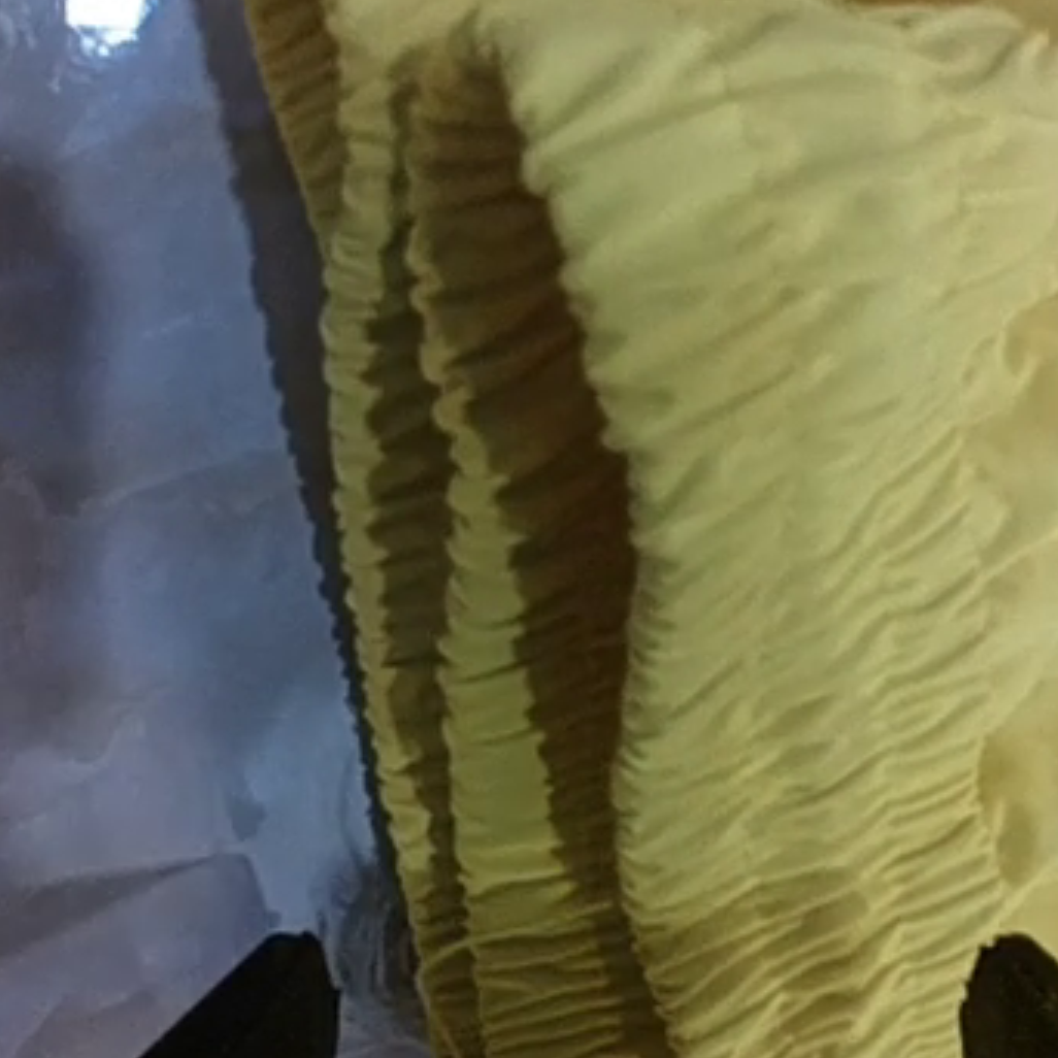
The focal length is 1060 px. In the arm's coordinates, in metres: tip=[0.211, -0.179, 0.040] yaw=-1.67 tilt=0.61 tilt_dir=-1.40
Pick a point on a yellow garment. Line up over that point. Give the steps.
Yellow garment: at (938, 215)
Where the gripper would land: (627, 978)
Gap right in the image ~ 0.020 m
Gap up in the image ~ 0.072 m
Image right, in the arm's axes = (cos(yaw), sin(yaw)) = (cos(-1.67), sin(-1.67)) = (-0.099, -0.995)
Image up, in the arm's axes = (-sin(yaw), cos(yaw)) = (0.995, -0.099)
Move = gap right * image right + gap up * image up = 0.020 * (-0.099, -0.995) + 0.072 * (0.995, -0.099) = (0.070, -0.027) m
Target = tip + move = (0.211, -0.179) + (0.070, -0.027) = (0.281, -0.206) m
Length of the move = sqrt(0.070**2 + (-0.027)**2) = 0.075 m
Lined up before moving (within 0.02 m)? 0.075 >= 0.02, so no
